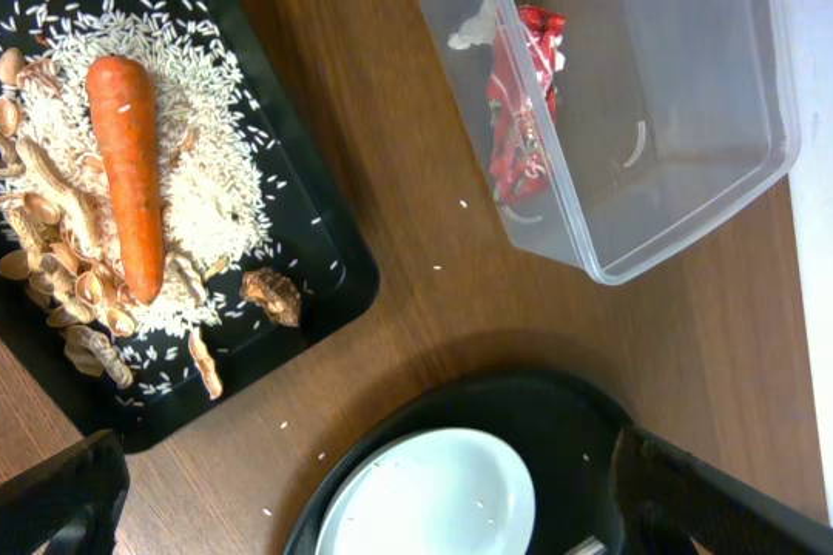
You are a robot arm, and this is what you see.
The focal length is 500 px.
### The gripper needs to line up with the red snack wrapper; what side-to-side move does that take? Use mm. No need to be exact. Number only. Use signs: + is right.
+91

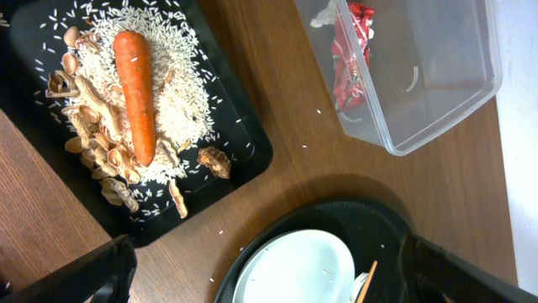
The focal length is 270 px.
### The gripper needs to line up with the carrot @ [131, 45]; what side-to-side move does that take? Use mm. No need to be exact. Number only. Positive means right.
-127

